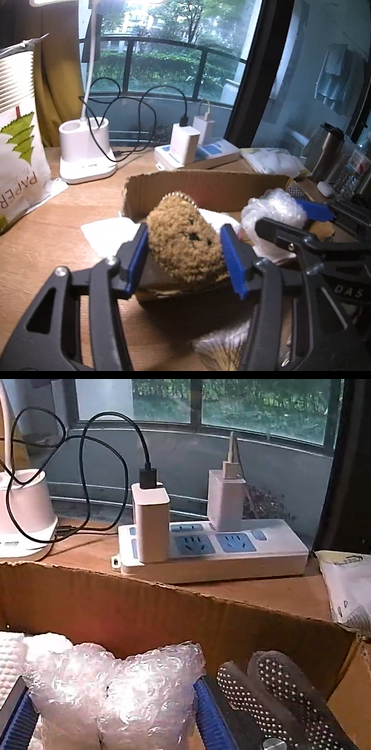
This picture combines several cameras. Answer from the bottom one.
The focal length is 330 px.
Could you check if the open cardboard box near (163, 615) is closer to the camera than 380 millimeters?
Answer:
Yes
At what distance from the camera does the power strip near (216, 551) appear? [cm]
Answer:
30.7 centimeters
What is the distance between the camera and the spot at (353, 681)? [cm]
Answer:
16.9 centimeters
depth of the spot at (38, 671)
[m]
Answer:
0.110 meters
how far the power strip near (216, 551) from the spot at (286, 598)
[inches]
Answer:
3.1 inches
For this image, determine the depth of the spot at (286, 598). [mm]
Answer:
300 millimeters
